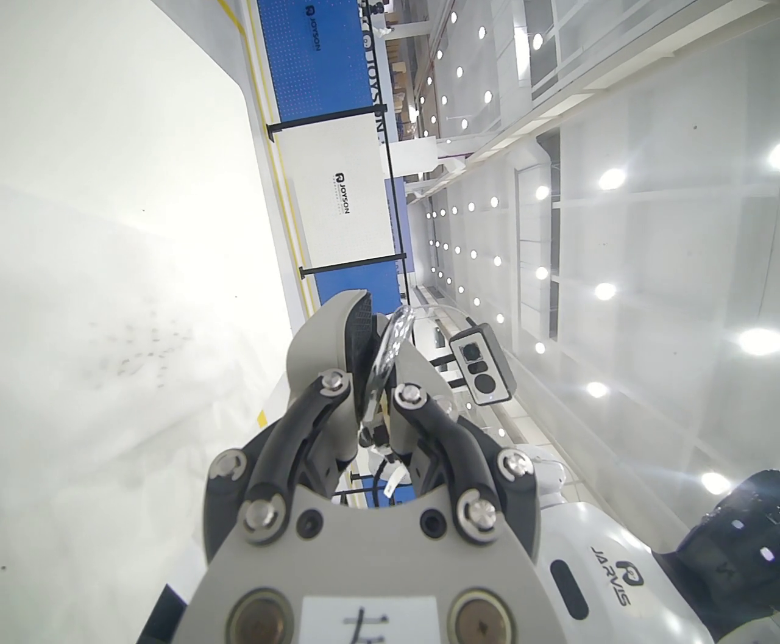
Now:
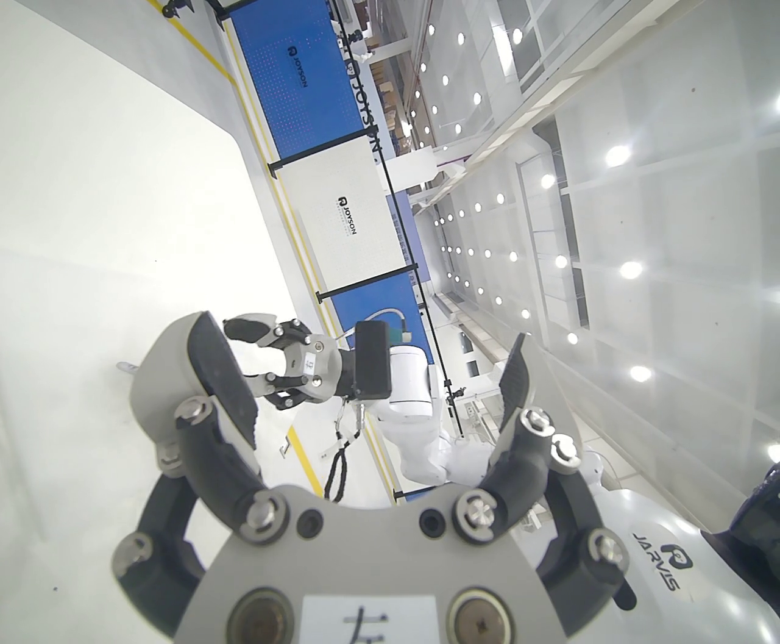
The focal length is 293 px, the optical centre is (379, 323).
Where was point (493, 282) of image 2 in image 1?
[474, 283]
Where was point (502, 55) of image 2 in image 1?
[519, 57]
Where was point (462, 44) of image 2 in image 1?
[482, 39]
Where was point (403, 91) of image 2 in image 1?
[415, 75]
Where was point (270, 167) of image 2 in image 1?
[269, 128]
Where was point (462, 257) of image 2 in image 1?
[448, 254]
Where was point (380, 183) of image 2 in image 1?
[381, 166]
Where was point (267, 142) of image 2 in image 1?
[269, 102]
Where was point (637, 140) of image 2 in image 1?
[633, 167]
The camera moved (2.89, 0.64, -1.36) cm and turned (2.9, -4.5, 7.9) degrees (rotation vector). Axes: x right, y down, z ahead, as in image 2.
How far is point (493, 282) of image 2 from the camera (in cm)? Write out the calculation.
Match in image 1: (474, 283)
Lens distortion: small
Corrected for the turn = (474, 283) rotated by (-2.9, 4.5, -7.9) degrees = (494, 283)
Parallax in x = 494 - 493 = 1 px, too small to triangulate
Estimated depth ≈ 1016.9 cm
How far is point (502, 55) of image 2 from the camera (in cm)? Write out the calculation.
Match in image 1: (519, 57)
Lens distortion: too large to triangulate
Estimated depth ≈ 720.9 cm
